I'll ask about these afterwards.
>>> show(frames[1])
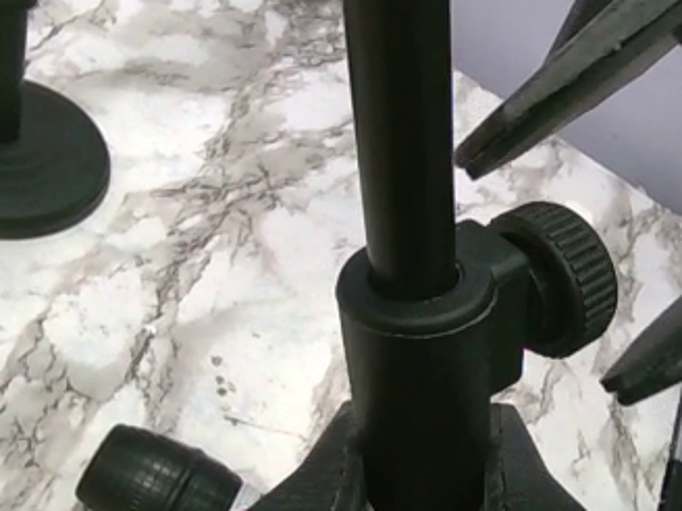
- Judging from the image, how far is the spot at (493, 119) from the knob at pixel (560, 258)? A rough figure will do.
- Approximately 23 millimeters.
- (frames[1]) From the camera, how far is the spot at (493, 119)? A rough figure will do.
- Approximately 114 millimeters.
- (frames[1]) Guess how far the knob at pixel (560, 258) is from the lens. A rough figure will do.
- Approximately 104 millimeters.
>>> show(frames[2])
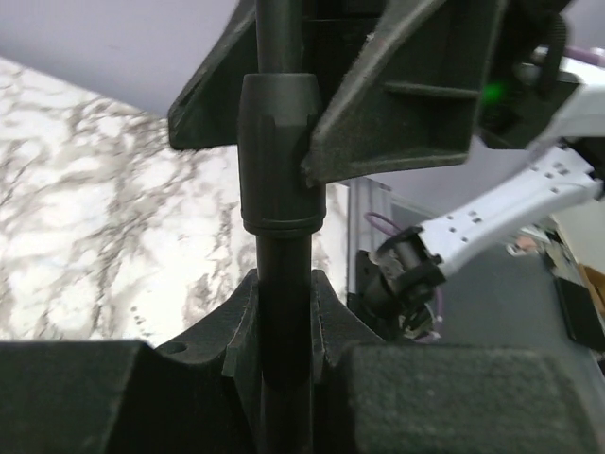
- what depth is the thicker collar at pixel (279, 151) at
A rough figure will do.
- Approximately 94 millimeters.
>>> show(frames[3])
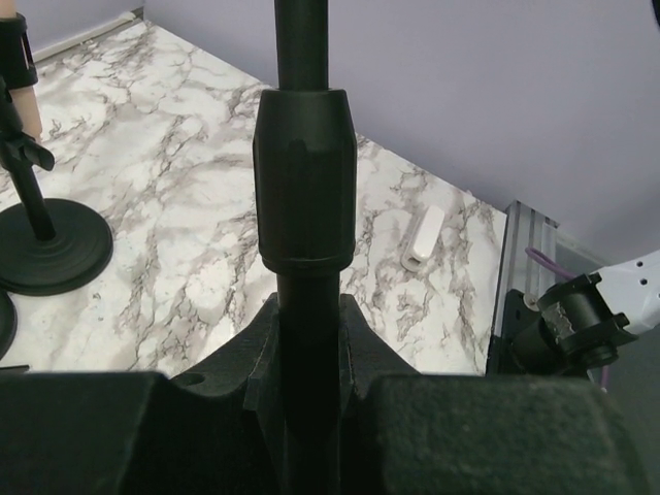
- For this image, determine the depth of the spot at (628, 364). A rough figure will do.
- Approximately 572 millimeters.
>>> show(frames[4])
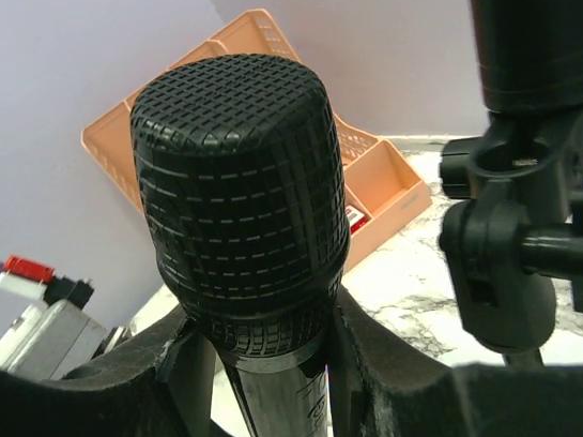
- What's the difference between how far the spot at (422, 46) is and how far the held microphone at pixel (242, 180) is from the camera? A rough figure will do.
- Approximately 496 millimeters.
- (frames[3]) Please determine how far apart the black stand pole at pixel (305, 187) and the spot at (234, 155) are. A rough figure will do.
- Approximately 510 millimeters.
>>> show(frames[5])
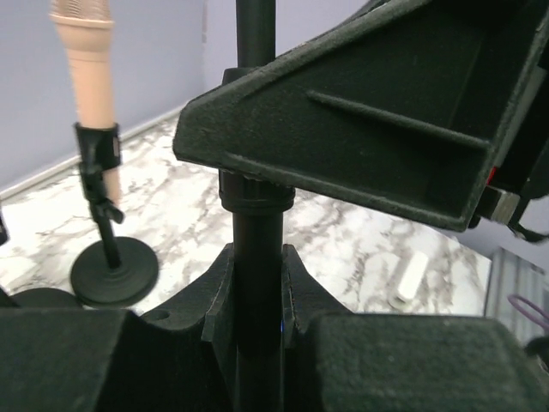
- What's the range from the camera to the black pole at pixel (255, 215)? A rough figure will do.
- Approximately 105 millimeters.
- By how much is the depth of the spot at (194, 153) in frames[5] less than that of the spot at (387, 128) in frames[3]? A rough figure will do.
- 613 millimeters.
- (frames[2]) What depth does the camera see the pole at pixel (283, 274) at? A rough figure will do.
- Approximately 108 millimeters.
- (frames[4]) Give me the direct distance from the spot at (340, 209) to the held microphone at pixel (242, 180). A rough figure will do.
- Approximately 26 millimeters.
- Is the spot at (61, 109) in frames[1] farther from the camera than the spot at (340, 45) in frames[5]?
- Yes.
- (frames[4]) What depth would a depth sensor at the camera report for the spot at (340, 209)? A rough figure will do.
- Approximately 89 millimeters.
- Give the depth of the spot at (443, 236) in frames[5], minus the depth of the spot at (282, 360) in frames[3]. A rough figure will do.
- 553 millimeters.
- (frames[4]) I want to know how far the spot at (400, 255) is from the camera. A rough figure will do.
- Approximately 500 millimeters.
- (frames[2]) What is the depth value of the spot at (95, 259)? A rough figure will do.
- Approximately 454 millimeters.
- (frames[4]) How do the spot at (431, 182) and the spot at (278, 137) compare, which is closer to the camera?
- The spot at (278, 137).
